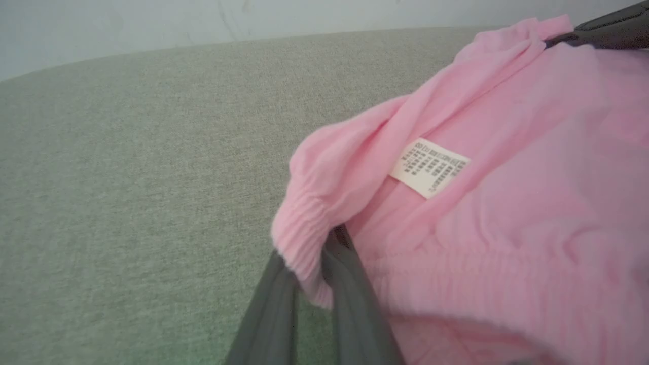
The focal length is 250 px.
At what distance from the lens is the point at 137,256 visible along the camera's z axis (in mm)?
103

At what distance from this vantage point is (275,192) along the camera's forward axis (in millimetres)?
122

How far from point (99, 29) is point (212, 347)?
1.485 ft

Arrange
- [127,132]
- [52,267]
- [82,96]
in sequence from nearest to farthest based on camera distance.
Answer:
1. [52,267]
2. [127,132]
3. [82,96]

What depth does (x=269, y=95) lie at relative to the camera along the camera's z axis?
173mm

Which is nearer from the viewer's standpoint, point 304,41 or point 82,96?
point 82,96

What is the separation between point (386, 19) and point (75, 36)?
0.452m

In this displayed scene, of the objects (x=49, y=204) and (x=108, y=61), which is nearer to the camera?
(x=49, y=204)

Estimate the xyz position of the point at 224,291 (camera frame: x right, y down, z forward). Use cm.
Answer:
(-3.8, 3.8, 9.5)

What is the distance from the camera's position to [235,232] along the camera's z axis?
0.109 metres

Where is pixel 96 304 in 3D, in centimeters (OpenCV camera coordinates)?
(-8.9, 4.3, 9.3)

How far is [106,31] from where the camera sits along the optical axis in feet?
1.059

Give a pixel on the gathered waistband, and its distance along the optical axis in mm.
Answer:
(304, 238), 77 mm

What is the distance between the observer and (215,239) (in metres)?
0.107

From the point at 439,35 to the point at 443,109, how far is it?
0.571 ft

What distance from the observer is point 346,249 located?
0.080 meters

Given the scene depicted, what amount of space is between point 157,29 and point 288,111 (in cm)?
32.8

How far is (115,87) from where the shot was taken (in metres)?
0.189
